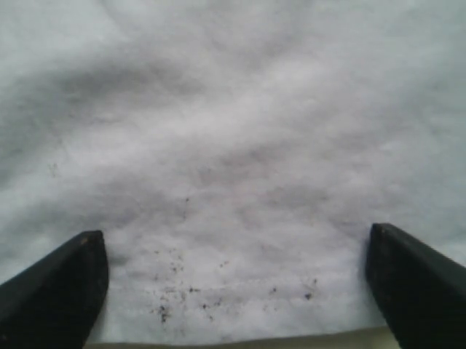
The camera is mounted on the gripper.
How far away from the fingertips is the speckled hem at (218, 299)? Reply in plain English.

The distance from the fingertips to the speckled hem at (218, 299) is 1.9 centimetres.

